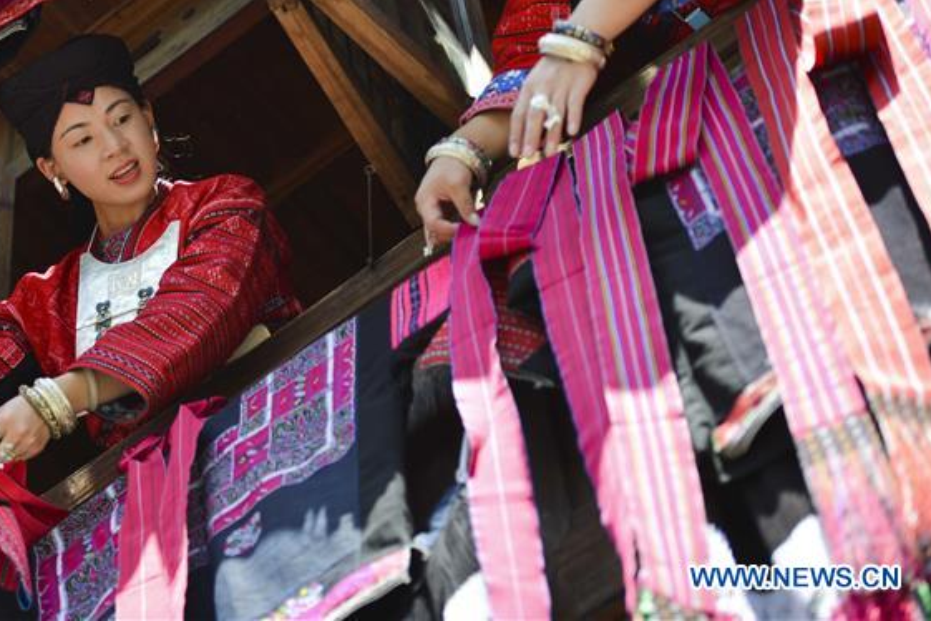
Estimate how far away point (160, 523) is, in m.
3.166
